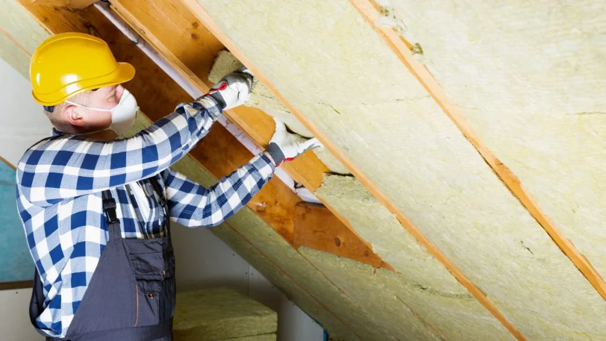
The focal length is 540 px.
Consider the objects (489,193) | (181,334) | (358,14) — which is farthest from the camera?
(181,334)

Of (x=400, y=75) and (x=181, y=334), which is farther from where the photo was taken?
(x=181, y=334)

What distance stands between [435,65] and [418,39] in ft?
0.21

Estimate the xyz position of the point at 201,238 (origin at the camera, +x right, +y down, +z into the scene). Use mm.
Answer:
(-700, 469, 3719)

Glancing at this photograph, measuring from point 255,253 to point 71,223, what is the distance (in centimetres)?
200

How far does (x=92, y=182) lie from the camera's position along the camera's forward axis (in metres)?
1.48

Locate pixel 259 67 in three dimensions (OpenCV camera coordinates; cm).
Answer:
(-13, -30, 155)

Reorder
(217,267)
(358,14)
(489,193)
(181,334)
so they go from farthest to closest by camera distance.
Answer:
(217,267) > (181,334) > (489,193) > (358,14)

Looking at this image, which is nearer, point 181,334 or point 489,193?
point 489,193

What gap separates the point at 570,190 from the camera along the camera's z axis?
1156 millimetres

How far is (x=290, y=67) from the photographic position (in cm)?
142

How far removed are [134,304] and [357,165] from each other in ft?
2.67

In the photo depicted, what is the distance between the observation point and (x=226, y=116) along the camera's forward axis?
7.18 ft

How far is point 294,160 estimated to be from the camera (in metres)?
2.15

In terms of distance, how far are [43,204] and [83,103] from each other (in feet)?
1.10

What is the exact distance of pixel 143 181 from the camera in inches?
70.4

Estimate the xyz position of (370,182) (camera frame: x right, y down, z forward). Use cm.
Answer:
(22, 4, 178)

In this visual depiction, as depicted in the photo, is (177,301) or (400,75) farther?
(177,301)

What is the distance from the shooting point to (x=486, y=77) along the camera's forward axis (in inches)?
39.8

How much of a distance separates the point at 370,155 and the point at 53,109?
979 millimetres

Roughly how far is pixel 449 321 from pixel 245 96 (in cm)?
140

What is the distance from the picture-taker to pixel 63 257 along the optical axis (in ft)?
5.17

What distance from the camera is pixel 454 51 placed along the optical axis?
100 centimetres
